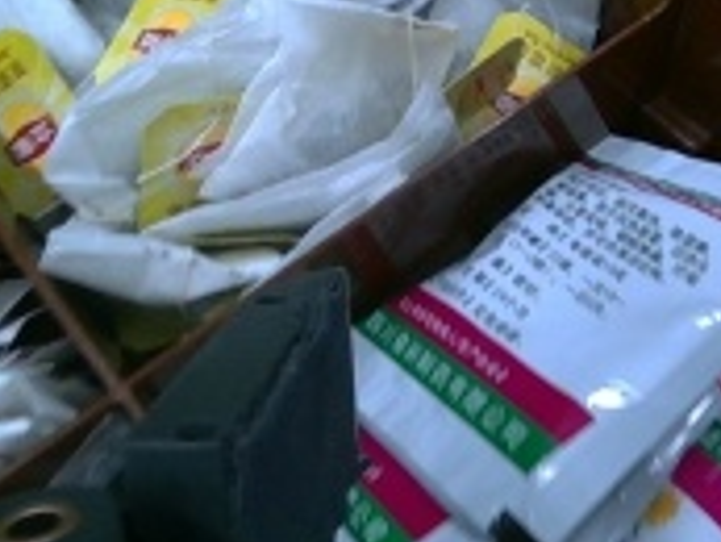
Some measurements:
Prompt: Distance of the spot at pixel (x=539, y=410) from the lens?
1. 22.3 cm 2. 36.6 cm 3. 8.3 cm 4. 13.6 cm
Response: 4. 13.6 cm

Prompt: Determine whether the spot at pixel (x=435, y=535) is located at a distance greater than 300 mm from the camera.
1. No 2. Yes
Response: 1. No

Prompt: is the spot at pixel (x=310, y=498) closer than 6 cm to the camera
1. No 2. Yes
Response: 1. No

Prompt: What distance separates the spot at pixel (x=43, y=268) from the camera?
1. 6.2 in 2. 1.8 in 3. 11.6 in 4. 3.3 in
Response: 1. 6.2 in

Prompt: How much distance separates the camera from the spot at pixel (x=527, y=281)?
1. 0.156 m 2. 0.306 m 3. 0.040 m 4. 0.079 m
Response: 1. 0.156 m

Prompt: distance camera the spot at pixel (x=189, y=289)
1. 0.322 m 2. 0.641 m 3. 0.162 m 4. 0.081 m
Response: 3. 0.162 m

